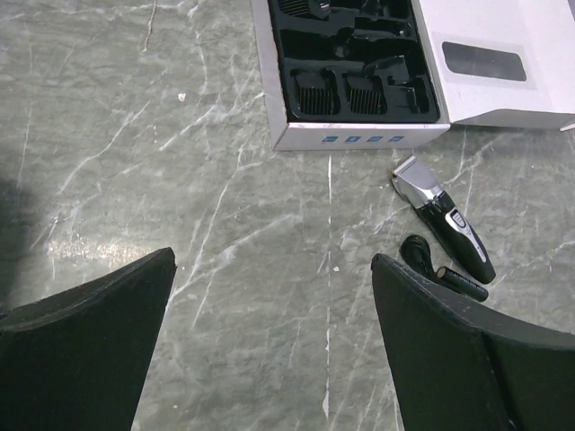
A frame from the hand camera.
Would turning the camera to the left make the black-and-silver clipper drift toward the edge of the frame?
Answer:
Yes
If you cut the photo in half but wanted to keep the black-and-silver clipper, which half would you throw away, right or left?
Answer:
Left
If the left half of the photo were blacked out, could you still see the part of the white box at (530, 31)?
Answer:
Yes
